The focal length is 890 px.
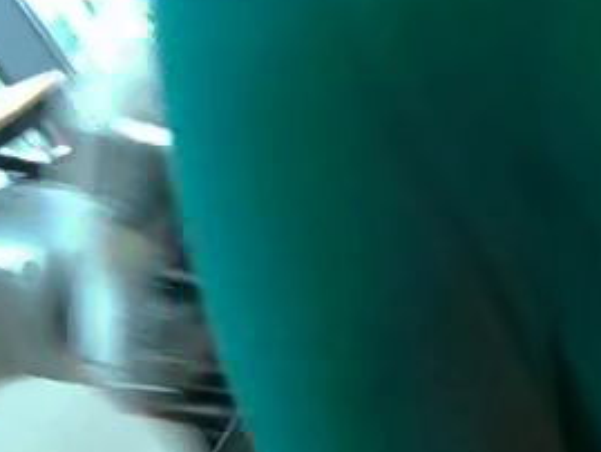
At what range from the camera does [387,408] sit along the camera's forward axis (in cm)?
5.5

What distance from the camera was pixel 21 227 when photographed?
10.71 inches

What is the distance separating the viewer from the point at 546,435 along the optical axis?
0.06 meters

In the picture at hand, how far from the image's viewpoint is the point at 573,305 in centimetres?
5.8
